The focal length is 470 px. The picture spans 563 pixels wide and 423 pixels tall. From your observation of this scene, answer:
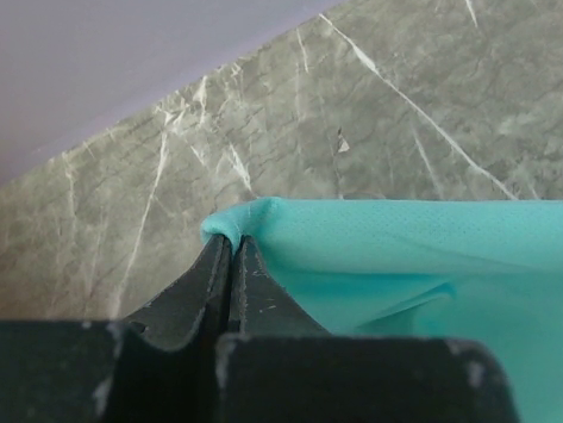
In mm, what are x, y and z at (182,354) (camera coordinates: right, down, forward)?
(-10, 15, 49)

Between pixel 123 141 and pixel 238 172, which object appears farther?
pixel 123 141

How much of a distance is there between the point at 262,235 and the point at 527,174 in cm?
15.7

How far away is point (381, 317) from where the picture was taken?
0.697 feet

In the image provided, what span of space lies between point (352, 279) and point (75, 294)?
0.550 feet

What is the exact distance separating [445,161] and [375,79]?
0.065 metres

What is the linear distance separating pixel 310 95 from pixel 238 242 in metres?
0.166

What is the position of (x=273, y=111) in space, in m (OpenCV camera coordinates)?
(-0.005, -0.061, 0.280)

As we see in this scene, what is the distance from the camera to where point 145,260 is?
264mm

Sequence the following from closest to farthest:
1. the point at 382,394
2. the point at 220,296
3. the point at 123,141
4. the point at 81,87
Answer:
the point at 382,394 → the point at 220,296 → the point at 81,87 → the point at 123,141

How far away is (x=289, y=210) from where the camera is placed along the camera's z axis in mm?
160

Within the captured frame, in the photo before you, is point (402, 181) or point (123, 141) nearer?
point (402, 181)

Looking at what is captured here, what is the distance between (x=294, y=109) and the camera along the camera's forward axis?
278mm

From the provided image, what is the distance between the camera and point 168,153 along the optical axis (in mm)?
285

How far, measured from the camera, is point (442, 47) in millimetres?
272

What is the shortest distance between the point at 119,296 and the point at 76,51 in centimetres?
14.0

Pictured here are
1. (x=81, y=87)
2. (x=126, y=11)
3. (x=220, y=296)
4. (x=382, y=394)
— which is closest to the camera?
(x=382, y=394)

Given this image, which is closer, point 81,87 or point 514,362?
point 514,362

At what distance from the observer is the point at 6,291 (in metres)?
0.276

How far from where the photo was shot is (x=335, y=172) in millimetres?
259

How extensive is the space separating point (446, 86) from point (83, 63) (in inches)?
8.20

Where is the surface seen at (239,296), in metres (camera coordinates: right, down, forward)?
(-0.009, 0.017, 0.095)

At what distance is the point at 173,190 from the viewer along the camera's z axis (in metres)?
0.276
